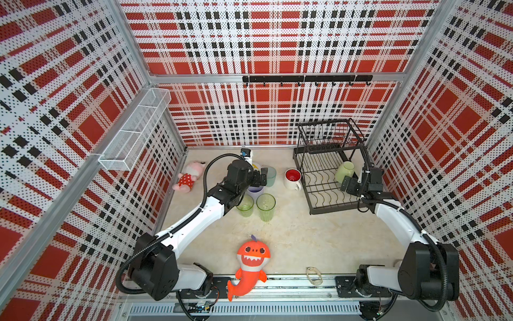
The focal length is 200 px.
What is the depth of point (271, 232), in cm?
89.0
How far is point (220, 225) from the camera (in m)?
0.910
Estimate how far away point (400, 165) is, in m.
0.994
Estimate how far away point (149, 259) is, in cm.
45.3
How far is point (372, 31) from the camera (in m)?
0.789
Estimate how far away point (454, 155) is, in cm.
69.8
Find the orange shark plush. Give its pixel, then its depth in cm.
(252, 256), 75.5 cm
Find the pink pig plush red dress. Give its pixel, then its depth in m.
(186, 179), 1.003 m
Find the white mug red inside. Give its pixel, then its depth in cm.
(293, 176), 106.6 cm
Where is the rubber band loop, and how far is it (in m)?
(316, 282), 0.744 m
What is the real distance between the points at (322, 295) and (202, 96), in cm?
103.9
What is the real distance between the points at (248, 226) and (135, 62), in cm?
86.9
